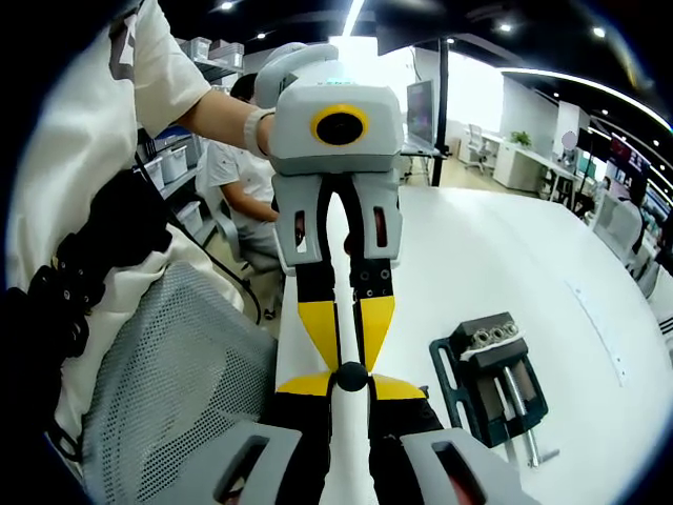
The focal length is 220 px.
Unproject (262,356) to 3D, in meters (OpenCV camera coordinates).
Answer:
(-0.106, 0.109, 0.246)

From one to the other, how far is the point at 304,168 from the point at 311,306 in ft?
0.250

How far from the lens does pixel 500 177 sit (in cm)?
296.7

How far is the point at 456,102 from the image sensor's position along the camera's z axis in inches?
124.13

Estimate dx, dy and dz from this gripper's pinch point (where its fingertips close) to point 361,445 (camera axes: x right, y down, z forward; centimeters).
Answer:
(0.9, 11.3, 4.2)

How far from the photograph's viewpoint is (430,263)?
14.45 inches

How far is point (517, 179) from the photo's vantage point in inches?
107.25

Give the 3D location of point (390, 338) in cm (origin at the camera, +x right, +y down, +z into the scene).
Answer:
(5.3, 8.7, 26.4)

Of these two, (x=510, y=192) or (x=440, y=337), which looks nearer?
(x=440, y=337)

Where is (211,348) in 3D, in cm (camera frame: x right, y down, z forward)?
(-13.8, 8.2, 18.5)

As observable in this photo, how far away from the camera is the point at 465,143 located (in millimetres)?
3567

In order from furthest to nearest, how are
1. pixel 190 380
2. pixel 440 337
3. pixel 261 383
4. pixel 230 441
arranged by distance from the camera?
pixel 440 337 > pixel 261 383 > pixel 190 380 > pixel 230 441

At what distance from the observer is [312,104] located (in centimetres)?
7.3

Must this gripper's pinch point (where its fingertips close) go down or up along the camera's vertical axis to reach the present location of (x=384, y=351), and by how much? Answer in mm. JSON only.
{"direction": "down", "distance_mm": 38}

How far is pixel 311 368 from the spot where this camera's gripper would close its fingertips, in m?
0.129

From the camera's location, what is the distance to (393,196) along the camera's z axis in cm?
12.5

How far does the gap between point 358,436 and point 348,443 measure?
0.012m

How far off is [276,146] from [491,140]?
177.69 inches

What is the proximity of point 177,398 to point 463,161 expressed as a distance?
500.5 cm

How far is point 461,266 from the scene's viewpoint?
361 millimetres

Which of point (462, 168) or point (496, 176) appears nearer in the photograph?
point (496, 176)

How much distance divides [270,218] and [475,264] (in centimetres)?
79.3

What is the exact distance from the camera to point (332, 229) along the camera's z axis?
0.450 meters

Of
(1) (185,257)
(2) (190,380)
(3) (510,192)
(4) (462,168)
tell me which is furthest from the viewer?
(4) (462,168)

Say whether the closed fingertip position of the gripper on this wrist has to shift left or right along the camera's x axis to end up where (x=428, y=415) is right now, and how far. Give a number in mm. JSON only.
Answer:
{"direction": "right", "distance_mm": 26}

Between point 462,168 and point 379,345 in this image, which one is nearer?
point 379,345

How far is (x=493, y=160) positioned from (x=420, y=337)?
449.6cm
